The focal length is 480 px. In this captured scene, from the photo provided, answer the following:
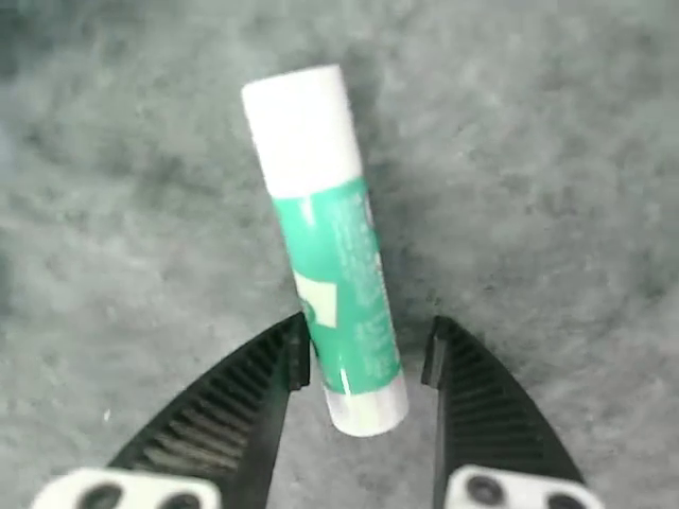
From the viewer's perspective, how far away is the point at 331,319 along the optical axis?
0.109 meters

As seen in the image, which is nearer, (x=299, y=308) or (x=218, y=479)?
(x=218, y=479)

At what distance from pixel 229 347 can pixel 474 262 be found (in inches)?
2.68

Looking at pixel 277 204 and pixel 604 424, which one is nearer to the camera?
pixel 277 204

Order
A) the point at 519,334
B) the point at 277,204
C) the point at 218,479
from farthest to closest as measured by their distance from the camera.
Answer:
the point at 519,334 → the point at 277,204 → the point at 218,479

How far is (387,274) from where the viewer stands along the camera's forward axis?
0.396ft

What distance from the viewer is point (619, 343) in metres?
0.126

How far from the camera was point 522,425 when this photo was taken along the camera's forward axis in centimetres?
9.0

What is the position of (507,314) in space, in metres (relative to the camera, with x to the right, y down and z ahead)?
(0.041, 0.015, 0.123)

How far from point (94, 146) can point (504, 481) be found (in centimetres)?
10.9

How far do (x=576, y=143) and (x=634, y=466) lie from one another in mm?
97

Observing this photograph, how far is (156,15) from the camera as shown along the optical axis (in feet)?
0.337

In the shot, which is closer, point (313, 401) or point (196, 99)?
point (196, 99)

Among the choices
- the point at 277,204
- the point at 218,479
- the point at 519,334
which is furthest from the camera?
the point at 519,334

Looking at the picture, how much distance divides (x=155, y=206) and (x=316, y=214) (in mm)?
43

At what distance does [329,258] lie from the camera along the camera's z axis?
0.340 ft

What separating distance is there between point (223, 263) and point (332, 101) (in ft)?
0.164

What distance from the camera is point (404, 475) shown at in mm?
141

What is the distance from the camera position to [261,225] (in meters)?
0.117

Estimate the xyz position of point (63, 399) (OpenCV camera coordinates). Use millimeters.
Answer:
(-81, 41, 135)

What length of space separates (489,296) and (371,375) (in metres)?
0.036

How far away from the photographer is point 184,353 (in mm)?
129

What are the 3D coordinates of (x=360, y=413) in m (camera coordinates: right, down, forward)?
(0.003, 0.038, 0.116)
